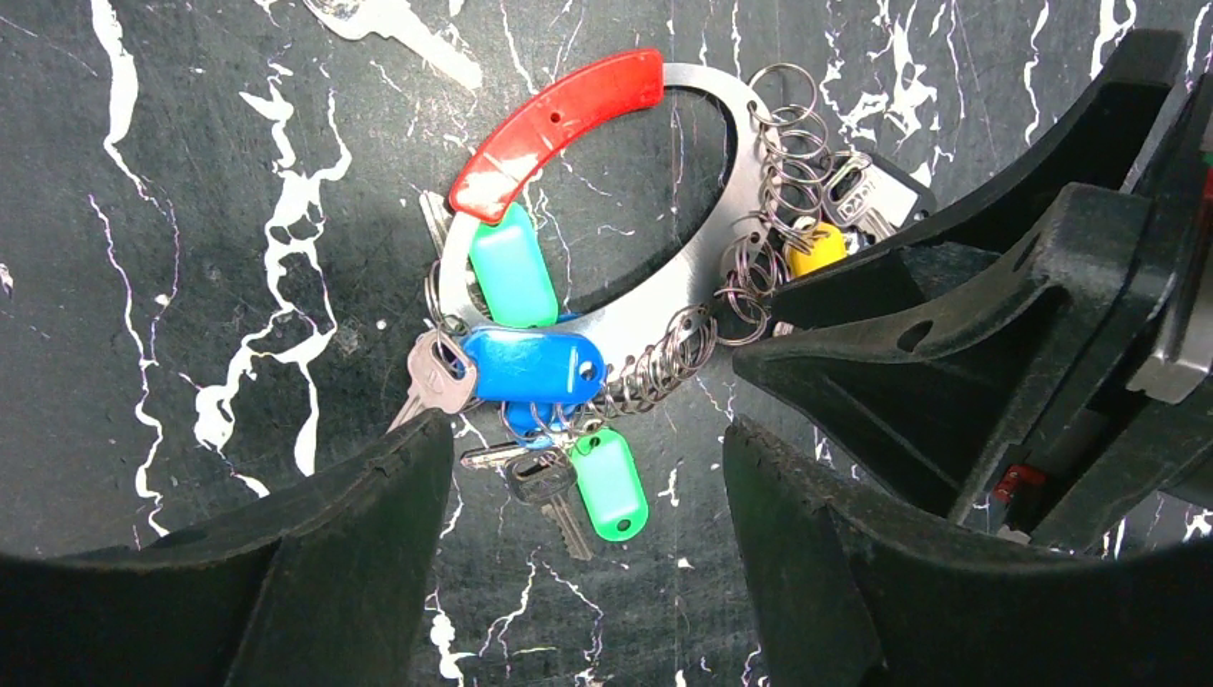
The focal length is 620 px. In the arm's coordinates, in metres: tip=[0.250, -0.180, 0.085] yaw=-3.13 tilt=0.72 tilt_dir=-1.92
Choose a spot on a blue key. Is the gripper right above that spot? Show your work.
Blue key: pixel (541, 368)
Going straight down, the gripper lands at: (541, 374)
Gap right in the picture ≈ 0.000 m
Gap up in the picture ≈ 0.002 m
Picture right, in the arm's axes = (cos(yaw), sin(yaw)) = (cos(-3.13), sin(-3.13)) = (-1.000, -0.012)
Picture up, in the arm's axes = (-sin(yaw), cos(yaw)) = (0.012, -1.000)
Move = gap right · picture right + gap up · picture up = 0.000 · (-1.000, -0.012) + 0.002 · (0.012, -1.000) = (0.000, -0.002) m
Target = tip + move = (0.250, -0.180) + (0.000, -0.002) = (0.250, -0.182) m
Length of the move = √(0.000² + (-0.002)²) = 0.002 m
Lined up (within 0.02 m)? 0.002 < 0.02, so yes
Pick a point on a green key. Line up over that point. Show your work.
Green key: pixel (608, 480)
Going straight down, the gripper lands at: (541, 374)
Gap right in the picture ≈ 0.028 m
Gap up in the picture ≈ -0.046 m
Picture right, in the arm's axes = (cos(yaw), sin(yaw)) = (cos(-3.13), sin(-3.13)) = (-1.000, -0.012)
Picture up, in the arm's axes = (-sin(yaw), cos(yaw)) = (0.012, -1.000)
Move = gap right · picture right + gap up · picture up = 0.028 · (-1.000, -0.012) + (-0.046) · (0.012, -1.000) = (-0.029, 0.046) m
Target = tip + move = (0.250, -0.180) + (-0.029, 0.046) = (0.221, -0.134) m
Length of the move = √((-0.029)² + 0.046²) = 0.054 m
Lined up before moving (within 0.02 m)? 0.054 ≥ 0.02, so no
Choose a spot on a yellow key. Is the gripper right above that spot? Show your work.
Yellow key: pixel (827, 244)
Going straight down, the gripper lands at: (541, 374)
Gap right in the picture ≈ 0.112 m
Gap up in the picture ≈ 0.039 m
Picture right, in the arm's axes = (cos(yaw), sin(yaw)) = (cos(-3.13), sin(-3.13)) = (-1.000, -0.012)
Picture up, in the arm's axes = (-sin(yaw), cos(yaw)) = (0.012, -1.000)
Move = gap right · picture right + gap up · picture up = 0.112 · (-1.000, -0.012) + 0.039 · (0.012, -1.000) = (-0.112, -0.040) m
Target = tip + move = (0.250, -0.180) + (-0.112, -0.040) = (0.138, -0.220) m
Length of the move = √((-0.112)² + (-0.040)²) = 0.119 m
Lined up (within 0.02 m)? 0.119 ≥ 0.02, so no
